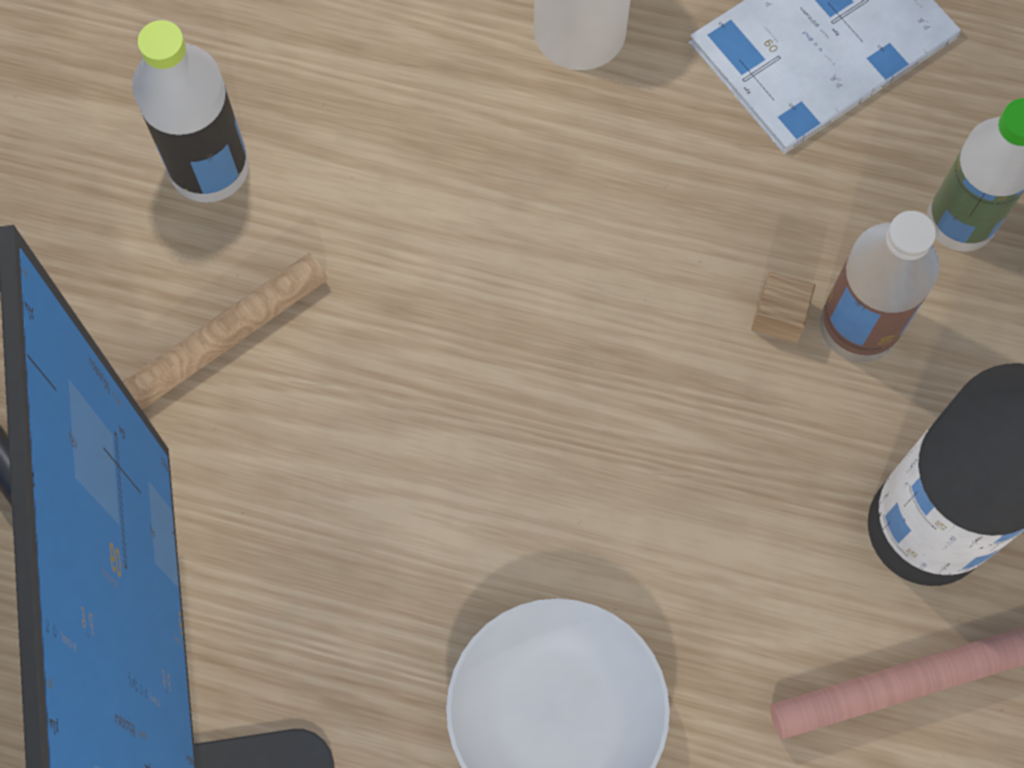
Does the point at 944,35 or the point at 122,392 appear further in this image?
the point at 944,35

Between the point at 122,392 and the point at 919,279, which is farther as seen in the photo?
the point at 919,279

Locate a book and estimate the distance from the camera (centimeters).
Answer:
(817,56), 130.0 centimeters

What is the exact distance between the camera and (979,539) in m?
1.04

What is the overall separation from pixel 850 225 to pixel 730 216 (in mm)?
93

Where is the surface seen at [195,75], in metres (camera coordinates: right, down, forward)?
(-0.219, -0.214, 1.130)

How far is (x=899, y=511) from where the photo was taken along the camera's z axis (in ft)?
3.60

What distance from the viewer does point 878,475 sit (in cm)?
120.0

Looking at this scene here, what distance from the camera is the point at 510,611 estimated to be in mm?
1133

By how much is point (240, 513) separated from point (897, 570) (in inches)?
18.73

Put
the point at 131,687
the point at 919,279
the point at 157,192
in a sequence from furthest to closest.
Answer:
the point at 157,192
the point at 919,279
the point at 131,687

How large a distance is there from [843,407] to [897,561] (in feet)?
0.42

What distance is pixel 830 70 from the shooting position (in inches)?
51.02

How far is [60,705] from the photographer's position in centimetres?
72.6

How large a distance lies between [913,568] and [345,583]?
0.40 metres

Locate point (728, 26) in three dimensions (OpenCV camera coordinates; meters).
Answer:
(0.174, -0.287, 1.309)

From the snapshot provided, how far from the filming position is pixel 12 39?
4.317 ft

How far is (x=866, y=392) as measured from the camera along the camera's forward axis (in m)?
1.22
